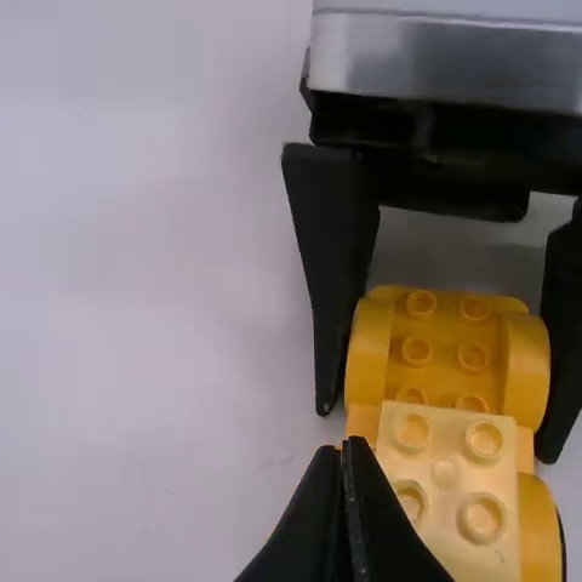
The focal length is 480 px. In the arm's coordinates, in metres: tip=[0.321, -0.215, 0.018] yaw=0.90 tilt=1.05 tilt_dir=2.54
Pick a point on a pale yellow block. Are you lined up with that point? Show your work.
Pale yellow block: at (451, 479)
Going straight down, the gripper lands at: (366, 512)
Gap right in the picture ≈ 0.023 m
Gap up in the picture ≈ 0.000 m
Picture right, in the arm's axes = (cos(yaw), sin(yaw)) = (cos(0.90), sin(0.90)) = (0.622, 0.783)
Picture up, in the arm's axes = (-sin(yaw), cos(yaw)) = (-0.783, 0.622)
Move = gap right × picture right + gap up × picture up = 0.023 × (0.622, 0.783) + 0.000 × (-0.783, 0.622) = (0.014, 0.018) m
New position = tip + move = (0.321, -0.215) + (0.014, 0.018) = (0.335, -0.197) m
Length of the move = √(0.014² + 0.018²) = 0.023 m
Lined up (within 0.02 m)? 0.023 ≥ 0.02, so no
